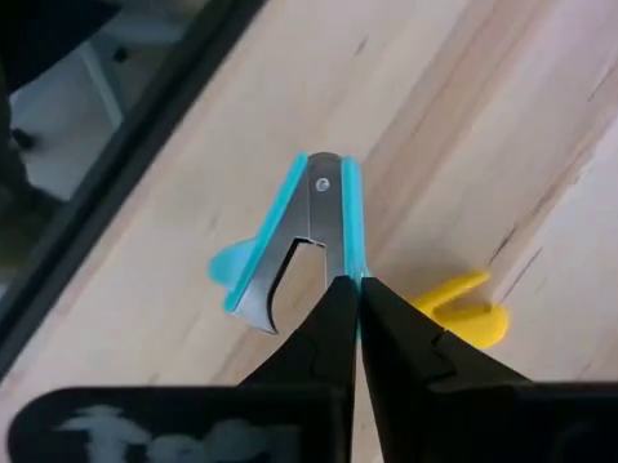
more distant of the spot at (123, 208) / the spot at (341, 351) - The spot at (123, 208)
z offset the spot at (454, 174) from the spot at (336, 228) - 0.036 m
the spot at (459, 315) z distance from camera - 0.159 m
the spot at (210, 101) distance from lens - 0.171 m
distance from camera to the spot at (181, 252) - 0.172 m
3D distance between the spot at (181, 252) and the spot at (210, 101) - 0.062 m
